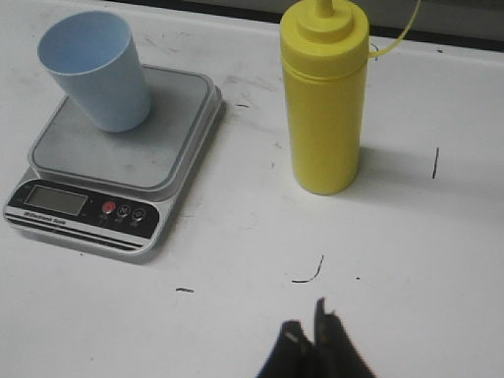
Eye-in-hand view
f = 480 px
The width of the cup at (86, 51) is 6.9 cm.
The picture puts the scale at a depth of 43.4 cm.
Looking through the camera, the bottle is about 30.2 cm away.
